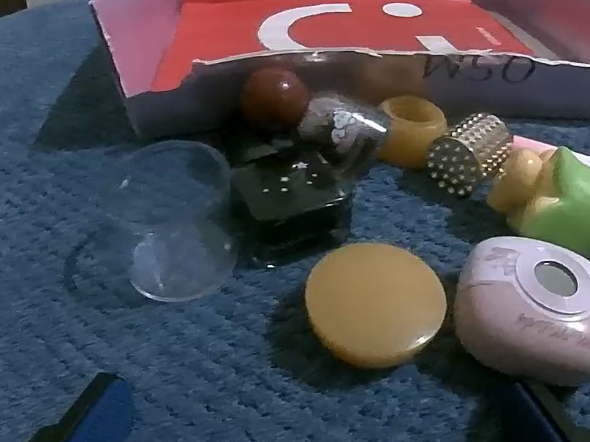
(1) The orange disc is the destination. Which way should the studded gold cylinder be pushed: left or right?
Solution: left
(2) Seen from the wrist camera, is moving the lilac round case at 538,310 toward the red ball a move to the right or to the left?
Solution: left
(3) For the green frog toy to end up at the studded gold cylinder, does it shift right or left?
Solution: left
(4) does moving the studded gold cylinder to the lilac round case at 538,310 mean bringing it closer to the camera or farther from the camera?
Solution: closer
(5) Look at the green frog toy: is the cardboard box at 389,85 to its left or its right in the photo?
Solution: left
(6) Going by the photo, to move the lilac round case at 538,310 to where the black box at 290,202 is, would you go right or left?
Solution: left
